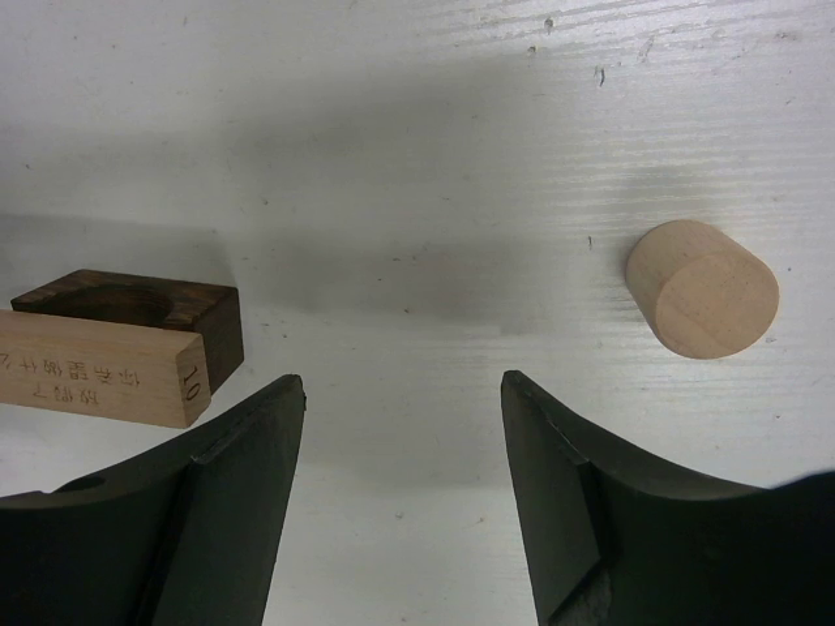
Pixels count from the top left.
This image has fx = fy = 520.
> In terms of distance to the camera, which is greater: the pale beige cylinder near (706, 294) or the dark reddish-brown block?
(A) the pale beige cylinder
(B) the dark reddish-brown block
B
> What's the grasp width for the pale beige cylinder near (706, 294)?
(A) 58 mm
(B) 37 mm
B
